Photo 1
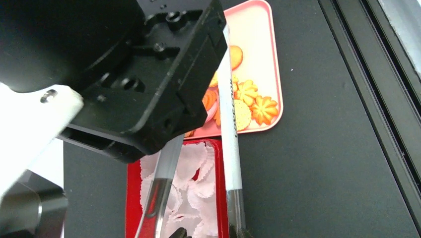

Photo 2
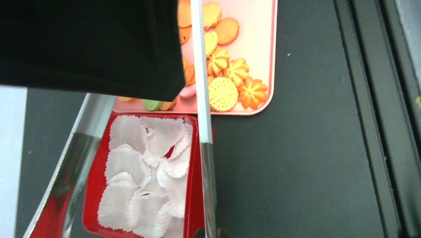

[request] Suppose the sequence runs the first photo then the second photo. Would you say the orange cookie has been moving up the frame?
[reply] Yes.
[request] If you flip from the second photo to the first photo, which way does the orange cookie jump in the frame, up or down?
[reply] Down.
